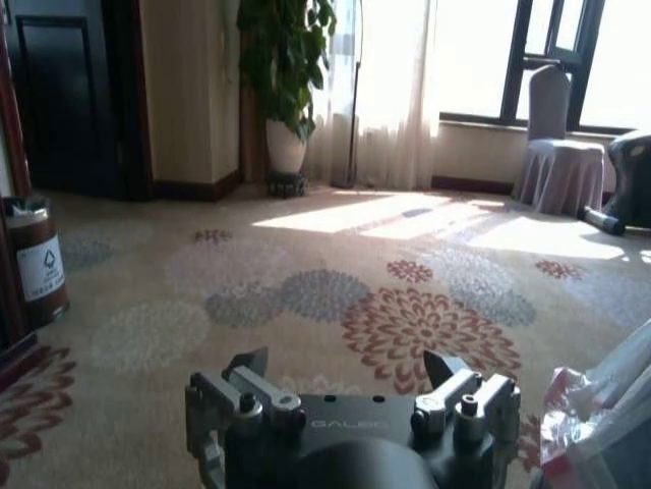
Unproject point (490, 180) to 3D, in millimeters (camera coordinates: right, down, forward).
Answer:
(1552, -492, 3174)

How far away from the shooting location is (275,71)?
7.627 feet

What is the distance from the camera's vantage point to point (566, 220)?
2526 mm

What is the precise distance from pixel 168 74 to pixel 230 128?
1.757 feet

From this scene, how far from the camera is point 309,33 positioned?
2220 mm

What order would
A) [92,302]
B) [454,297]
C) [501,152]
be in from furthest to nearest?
[501,152]
[454,297]
[92,302]

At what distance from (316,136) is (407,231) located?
1.341 m

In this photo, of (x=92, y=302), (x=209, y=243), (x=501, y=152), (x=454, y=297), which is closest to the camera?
(x=92, y=302)

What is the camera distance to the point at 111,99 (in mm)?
1987

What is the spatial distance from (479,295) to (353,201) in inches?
51.59

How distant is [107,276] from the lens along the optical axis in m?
1.300

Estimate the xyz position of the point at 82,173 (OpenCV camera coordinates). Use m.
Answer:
(-1.596, -0.365, 2.122)

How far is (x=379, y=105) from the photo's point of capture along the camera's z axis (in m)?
2.948

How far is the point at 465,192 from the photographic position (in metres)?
3.152

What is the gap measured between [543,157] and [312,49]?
202.2 cm

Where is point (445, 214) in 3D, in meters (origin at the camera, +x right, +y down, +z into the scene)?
(0.846, -0.190, 2.424)

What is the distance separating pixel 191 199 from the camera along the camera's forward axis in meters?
2.241

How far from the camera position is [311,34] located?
2234 mm

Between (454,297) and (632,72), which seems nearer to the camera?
(454,297)

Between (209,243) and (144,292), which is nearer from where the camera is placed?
(144,292)

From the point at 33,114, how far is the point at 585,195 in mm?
3967

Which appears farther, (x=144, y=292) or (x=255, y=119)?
(x=255, y=119)

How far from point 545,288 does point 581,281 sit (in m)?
0.259
